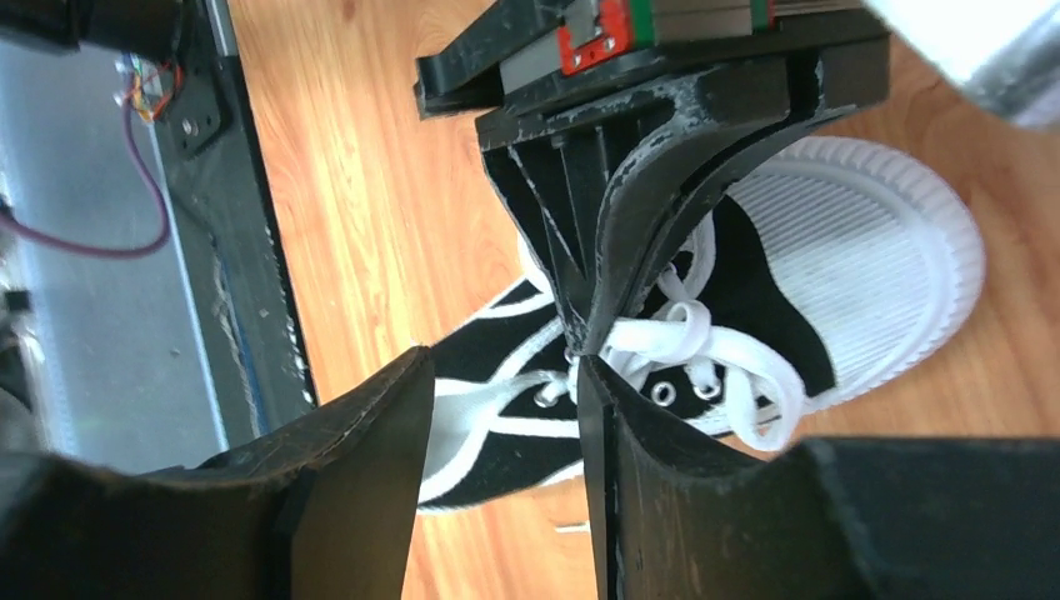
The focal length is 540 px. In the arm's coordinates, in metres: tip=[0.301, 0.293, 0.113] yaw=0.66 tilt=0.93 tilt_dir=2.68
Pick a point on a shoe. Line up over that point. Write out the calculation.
Shoe: pixel (819, 288)
Spot straight below the gripper: (629, 324)
Offset right in the image ≈ 0.075 m
Offset up in the image ≈ 0.020 m
Image right, in the arm's axes = (cos(yaw), sin(yaw)) = (cos(0.66), sin(0.66)) = (0.790, 0.613)
Image up, in the arm's axes = (-sin(yaw), cos(yaw)) = (-0.613, 0.790)
Move = offset right · image right + offset up · image up = 0.075 · (0.790, 0.613) + 0.020 · (-0.613, 0.790) = (0.047, 0.062) m
New position = tip + move = (0.301, 0.293) + (0.047, 0.062) = (0.348, 0.355) m
Distance to move = √(0.047² + 0.062²) = 0.078 m
Lined up before the move (within 0.02 m)? 0.078 ≥ 0.02, so no
